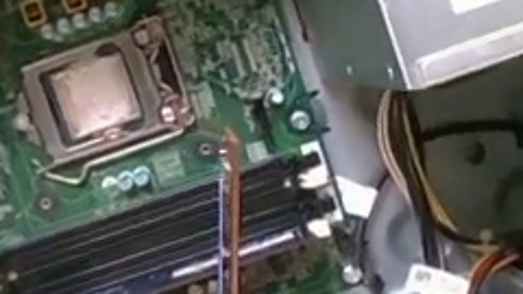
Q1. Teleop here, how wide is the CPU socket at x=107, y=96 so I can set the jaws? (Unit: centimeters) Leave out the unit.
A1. 6.6

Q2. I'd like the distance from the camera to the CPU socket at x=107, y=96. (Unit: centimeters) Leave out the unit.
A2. 37.7

